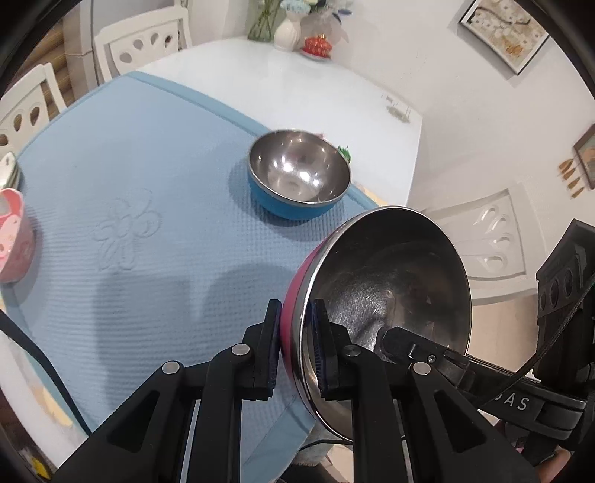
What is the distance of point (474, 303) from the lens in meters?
0.367

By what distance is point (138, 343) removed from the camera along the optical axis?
0.174 metres

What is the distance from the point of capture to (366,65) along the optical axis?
1.954 ft

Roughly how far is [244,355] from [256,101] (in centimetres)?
45.9

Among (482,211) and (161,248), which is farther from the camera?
(482,211)

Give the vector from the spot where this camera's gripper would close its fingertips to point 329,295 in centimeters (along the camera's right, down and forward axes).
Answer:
(2.4, -0.2, 2.6)

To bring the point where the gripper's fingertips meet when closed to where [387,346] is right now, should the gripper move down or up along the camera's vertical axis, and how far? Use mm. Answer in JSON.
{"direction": "down", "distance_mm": 36}

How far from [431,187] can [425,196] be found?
0.059 meters

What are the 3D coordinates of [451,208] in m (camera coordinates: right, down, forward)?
(0.500, -0.127, 0.605)

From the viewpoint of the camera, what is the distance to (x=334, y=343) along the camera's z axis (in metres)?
0.083

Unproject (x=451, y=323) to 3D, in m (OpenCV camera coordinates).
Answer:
(0.131, 0.063, 0.152)

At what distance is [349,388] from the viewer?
6.4 cm

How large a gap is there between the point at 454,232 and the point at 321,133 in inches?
18.17

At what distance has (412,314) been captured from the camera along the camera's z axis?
0.165 meters

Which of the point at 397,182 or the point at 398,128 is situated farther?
the point at 398,128

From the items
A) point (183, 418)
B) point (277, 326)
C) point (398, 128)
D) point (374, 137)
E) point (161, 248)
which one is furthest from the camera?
point (398, 128)

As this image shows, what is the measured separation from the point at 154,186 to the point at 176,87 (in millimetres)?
267

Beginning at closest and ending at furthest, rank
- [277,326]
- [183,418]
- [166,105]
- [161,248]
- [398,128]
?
[183,418] → [277,326] → [161,248] → [166,105] → [398,128]

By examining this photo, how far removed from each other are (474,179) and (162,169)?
1009 millimetres

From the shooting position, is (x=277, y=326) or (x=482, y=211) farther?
(x=482, y=211)

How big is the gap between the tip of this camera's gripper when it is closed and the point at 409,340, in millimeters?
82

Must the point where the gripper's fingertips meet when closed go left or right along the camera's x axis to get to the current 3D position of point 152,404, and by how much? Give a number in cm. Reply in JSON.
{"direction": "left", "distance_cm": 4.5}

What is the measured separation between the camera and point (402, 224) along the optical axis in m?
0.146

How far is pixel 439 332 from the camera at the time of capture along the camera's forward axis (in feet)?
0.516

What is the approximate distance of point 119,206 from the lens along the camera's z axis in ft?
0.718

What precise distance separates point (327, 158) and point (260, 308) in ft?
0.614

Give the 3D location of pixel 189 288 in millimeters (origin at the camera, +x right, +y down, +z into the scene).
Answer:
(-108, 40, 212)
